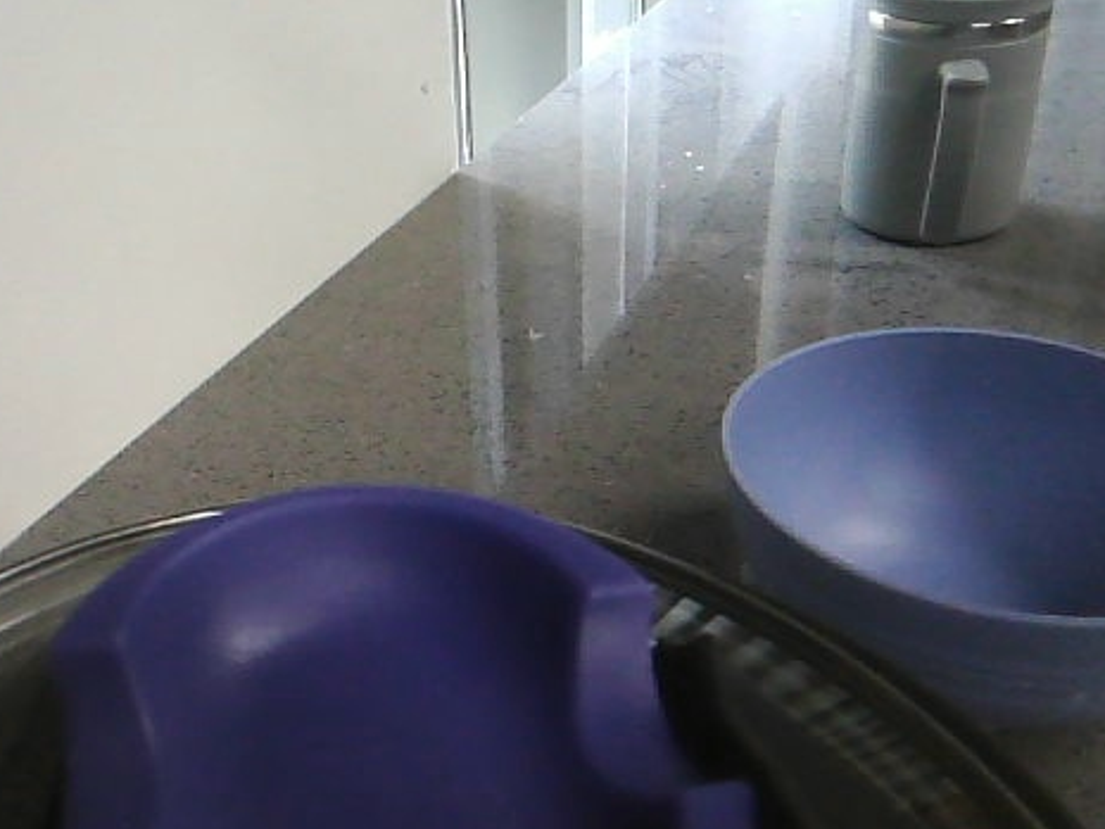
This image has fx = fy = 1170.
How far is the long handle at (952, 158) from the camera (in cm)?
58.8
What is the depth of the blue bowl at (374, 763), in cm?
10.2
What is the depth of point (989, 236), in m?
0.609
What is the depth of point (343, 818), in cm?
10.6
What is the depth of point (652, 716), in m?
0.108
